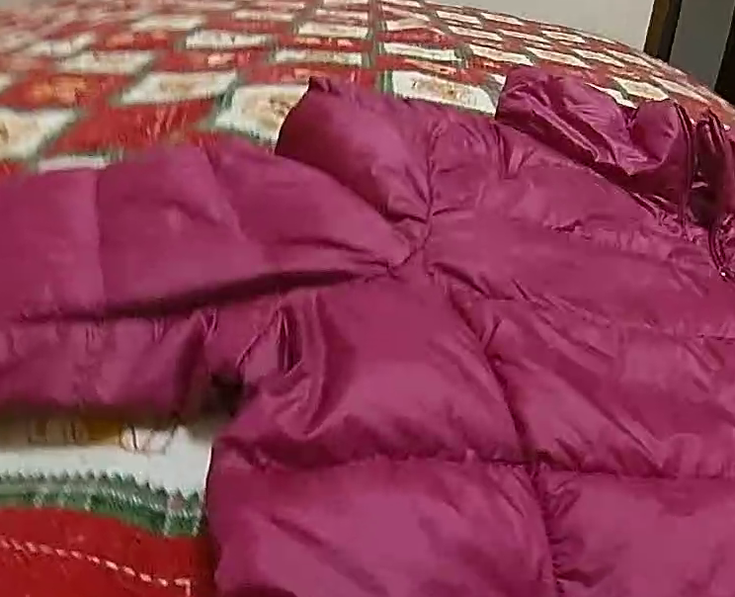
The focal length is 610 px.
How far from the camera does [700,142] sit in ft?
0.979

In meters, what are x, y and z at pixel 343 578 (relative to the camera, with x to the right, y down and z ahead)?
(-0.003, 0.048, 0.097)

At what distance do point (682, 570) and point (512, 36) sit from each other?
3.035ft

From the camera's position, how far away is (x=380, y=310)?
0.524ft

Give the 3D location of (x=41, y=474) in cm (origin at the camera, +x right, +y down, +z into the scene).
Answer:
(-8.1, 4.1, 13.1)

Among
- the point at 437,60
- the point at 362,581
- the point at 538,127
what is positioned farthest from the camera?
the point at 437,60

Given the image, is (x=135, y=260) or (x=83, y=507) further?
(x=135, y=260)

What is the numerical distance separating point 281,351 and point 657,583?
101mm

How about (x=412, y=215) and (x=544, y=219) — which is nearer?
(x=412, y=215)

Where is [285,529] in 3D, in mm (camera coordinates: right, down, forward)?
(-15, 42, 105)

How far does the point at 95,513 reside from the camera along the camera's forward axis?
0.406 feet

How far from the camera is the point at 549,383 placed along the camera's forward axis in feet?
0.489

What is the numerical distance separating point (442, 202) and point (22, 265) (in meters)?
0.150

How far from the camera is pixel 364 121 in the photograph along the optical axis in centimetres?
24.8

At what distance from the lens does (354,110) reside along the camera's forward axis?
0.252 metres

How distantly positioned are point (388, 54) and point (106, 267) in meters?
0.459

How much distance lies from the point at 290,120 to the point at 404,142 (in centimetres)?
5.1

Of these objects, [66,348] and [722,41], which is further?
[722,41]

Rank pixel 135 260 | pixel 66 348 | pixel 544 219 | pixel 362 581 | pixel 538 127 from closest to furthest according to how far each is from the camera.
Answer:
pixel 362 581
pixel 66 348
pixel 135 260
pixel 544 219
pixel 538 127

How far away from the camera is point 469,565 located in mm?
102

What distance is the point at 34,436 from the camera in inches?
5.54

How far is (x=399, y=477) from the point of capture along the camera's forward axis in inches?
4.59

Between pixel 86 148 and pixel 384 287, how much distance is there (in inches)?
9.26
